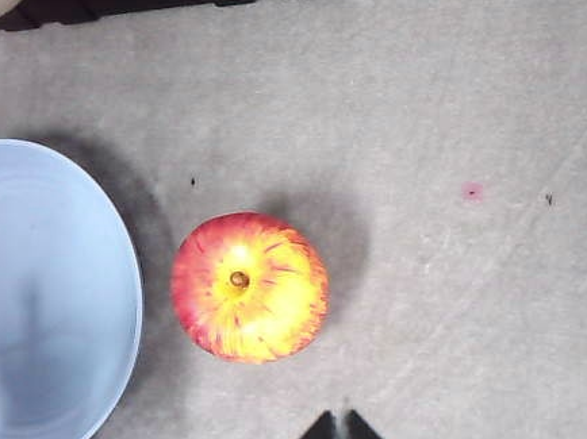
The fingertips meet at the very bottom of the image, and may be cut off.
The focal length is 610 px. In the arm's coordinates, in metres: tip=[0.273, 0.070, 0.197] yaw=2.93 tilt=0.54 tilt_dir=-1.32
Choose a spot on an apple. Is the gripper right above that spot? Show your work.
Apple: at (250, 287)
Where the gripper would land: (435, 397)
Offset right in the image ≈ -0.079 m
Offset up in the image ≈ 0.052 m
Image right, in the arm's axes = (cos(yaw), sin(yaw)) = (cos(2.93), sin(2.93)) = (-0.978, 0.210)
Image up, in the arm's axes = (-sin(yaw), cos(yaw)) = (-0.210, -0.978)
Move = offset right × image right + offset up × image up = -0.079 × (-0.978, 0.210) + 0.052 × (-0.210, -0.978) = (0.066, -0.067) m
Target = tip + move = (0.273, 0.070) + (0.066, -0.067) = (0.339, 0.003) m
Length of the move = √(0.066² + (-0.067)²) = 0.094 m
Lined up (within 0.02 m)? 0.094 ≥ 0.02, so no
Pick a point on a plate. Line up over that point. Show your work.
Plate: at (8, 303)
Where the gripper would land: (435, 397)
Offset right in the image ≈ -0.274 m
Offset up in the image ≈ 0.056 m
Image right, in the arm's axes = (cos(yaw), sin(yaw)) = (cos(2.93), sin(2.93)) = (-0.978, 0.210)
Image up, in the arm's axes = (-sin(yaw), cos(yaw)) = (-0.210, -0.978)
Move = offset right × image right + offset up × image up = -0.274 × (-0.978, 0.210) + 0.056 × (-0.210, -0.978) = (0.256, -0.112) m
Target = tip + move = (0.273, 0.070) + (0.256, -0.112) = (0.529, -0.042) m
Length of the move = √(0.256² + (-0.112)²) = 0.279 m
Lined up to begin with (within 0.02 m)? 0.279 ≥ 0.02, so no
